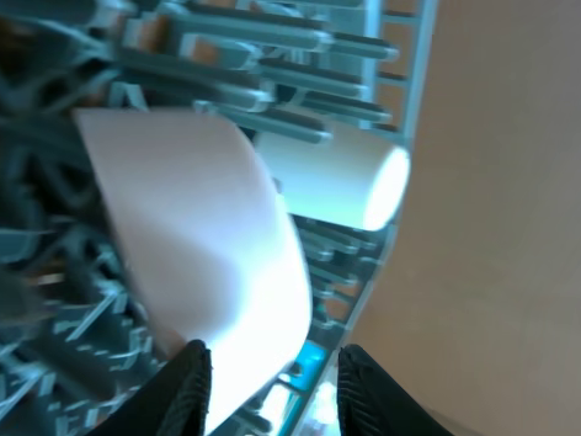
Input: Checking: how far is the point at (489,186) from my camera right now?
Output: around 594 mm
Input: Taking depth into account, what's the distance between the point at (457,368) and the point at (489,186)?
Output: around 618 mm
Input: If I'm looking through this camera, how far away is the point at (436,411)?
Output: around 1284 mm
